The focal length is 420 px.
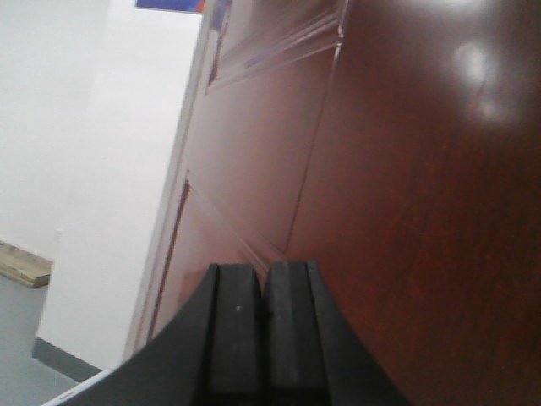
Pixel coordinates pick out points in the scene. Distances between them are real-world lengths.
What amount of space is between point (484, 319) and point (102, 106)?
1503 mm

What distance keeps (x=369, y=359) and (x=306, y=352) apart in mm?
11

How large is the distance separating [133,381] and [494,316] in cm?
14.1

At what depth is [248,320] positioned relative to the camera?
86 millimetres

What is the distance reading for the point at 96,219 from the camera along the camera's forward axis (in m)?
1.505

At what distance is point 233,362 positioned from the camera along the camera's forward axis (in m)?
0.076

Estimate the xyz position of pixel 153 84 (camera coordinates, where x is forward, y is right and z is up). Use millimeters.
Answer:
(1386, -356, 335)

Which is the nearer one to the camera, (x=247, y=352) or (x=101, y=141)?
(x=247, y=352)

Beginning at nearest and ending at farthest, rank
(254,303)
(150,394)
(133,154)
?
(150,394)
(254,303)
(133,154)

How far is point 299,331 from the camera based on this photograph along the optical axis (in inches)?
3.24

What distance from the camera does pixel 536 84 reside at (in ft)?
0.506

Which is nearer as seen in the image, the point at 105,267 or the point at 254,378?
the point at 254,378

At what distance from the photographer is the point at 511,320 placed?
0.491 ft

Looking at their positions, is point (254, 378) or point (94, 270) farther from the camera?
point (94, 270)

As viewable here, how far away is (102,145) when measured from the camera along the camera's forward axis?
148.0cm

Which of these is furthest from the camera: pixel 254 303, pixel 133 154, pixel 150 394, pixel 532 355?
pixel 133 154

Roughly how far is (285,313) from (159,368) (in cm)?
2.9

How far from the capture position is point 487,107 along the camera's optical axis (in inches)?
6.82

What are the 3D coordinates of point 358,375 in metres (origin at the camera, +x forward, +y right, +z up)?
(0.068, 0.016, -0.031)

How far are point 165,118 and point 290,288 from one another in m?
1.345

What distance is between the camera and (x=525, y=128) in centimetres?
15.6

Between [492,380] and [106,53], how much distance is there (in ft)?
5.066

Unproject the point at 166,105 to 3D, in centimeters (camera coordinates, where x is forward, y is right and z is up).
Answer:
(137.0, -31.1, 26.3)
